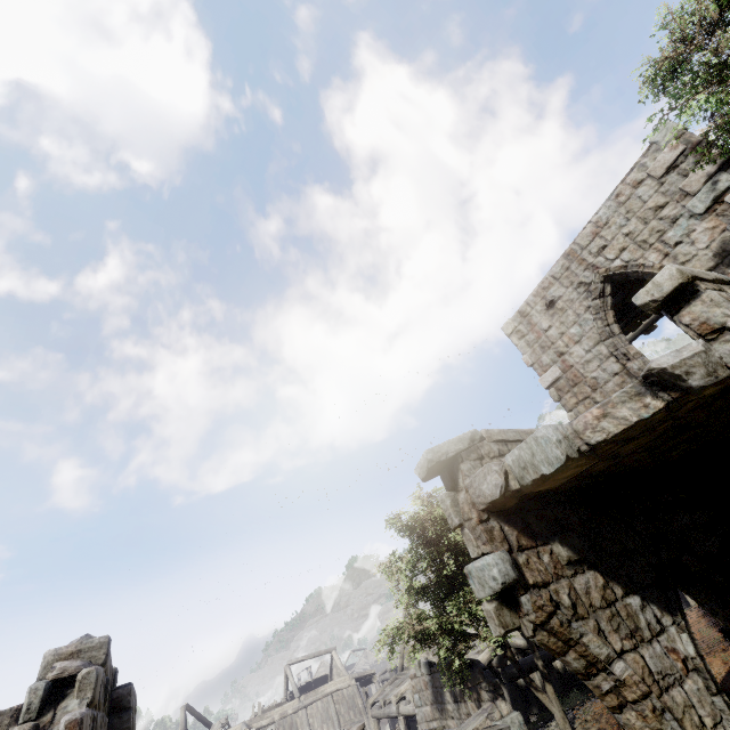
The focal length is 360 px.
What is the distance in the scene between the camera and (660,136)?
7.88m

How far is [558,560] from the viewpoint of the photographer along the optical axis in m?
4.64

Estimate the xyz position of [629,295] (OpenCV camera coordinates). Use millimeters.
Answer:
(7715, -2016, 10664)

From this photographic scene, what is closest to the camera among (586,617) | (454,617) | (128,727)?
(586,617)

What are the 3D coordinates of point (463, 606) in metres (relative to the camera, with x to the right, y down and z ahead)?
(2.97, 7.25, 10.98)

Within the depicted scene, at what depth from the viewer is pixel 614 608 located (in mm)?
4449

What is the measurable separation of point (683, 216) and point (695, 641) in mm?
7574

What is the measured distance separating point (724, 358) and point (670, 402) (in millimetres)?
589

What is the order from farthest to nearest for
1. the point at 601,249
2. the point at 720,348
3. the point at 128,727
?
the point at 601,249, the point at 128,727, the point at 720,348

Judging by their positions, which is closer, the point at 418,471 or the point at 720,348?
the point at 720,348

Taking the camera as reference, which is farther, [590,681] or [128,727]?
[128,727]

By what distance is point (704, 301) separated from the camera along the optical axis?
348 cm

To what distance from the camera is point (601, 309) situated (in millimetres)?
8945

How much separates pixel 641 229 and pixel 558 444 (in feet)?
23.1

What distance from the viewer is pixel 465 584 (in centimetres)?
1231

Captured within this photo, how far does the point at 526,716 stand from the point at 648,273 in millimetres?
17449

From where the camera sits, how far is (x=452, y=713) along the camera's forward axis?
1209 centimetres

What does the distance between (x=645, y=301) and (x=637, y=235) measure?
6.01 meters

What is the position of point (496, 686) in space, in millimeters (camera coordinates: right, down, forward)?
(3939, 9601, 10914)

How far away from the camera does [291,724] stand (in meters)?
30.1

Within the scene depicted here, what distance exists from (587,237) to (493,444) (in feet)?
22.3

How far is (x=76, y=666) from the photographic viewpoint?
4.87 m

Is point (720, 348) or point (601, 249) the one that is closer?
point (720, 348)
